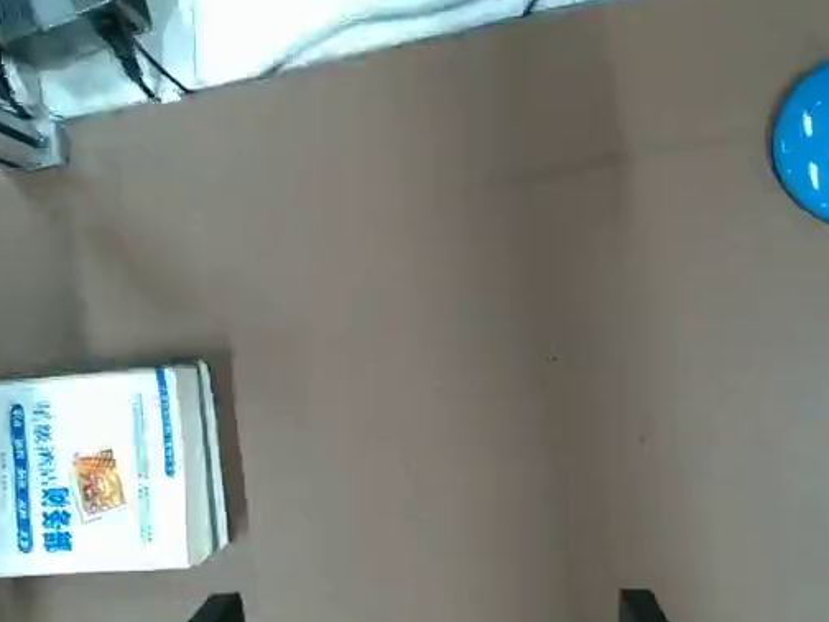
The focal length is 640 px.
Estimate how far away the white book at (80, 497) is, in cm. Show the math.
True span ≈ 16.7 cm
Endpoints: (69, 376), (87, 571)
Apparent span = sqrt((87 - 69)^2 + (571 - 376)^2) = 196 px
Depth = focal length * true span / apparent span = 640 * 16.7 / 196 = 54.5 cm
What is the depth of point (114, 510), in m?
0.536
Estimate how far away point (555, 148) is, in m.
0.549
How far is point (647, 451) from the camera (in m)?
0.544
